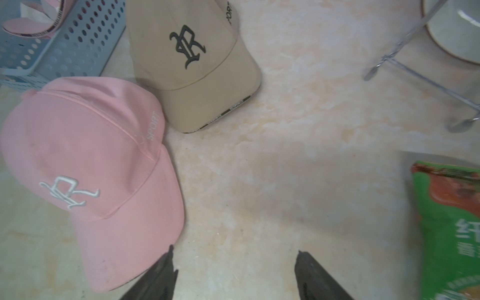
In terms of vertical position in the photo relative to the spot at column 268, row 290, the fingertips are further up.
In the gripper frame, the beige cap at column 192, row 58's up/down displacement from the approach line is 0.10m up.
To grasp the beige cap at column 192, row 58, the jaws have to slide left.
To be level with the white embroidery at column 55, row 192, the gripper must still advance 0.08m.
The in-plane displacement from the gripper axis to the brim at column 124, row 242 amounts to 0.15m left and 0.10m down.
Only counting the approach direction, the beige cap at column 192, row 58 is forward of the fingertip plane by 0.20m.
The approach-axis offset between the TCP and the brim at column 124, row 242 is 0.09m.
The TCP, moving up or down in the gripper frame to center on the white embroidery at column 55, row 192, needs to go 0.02m down.
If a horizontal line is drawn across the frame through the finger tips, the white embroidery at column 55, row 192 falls above it.
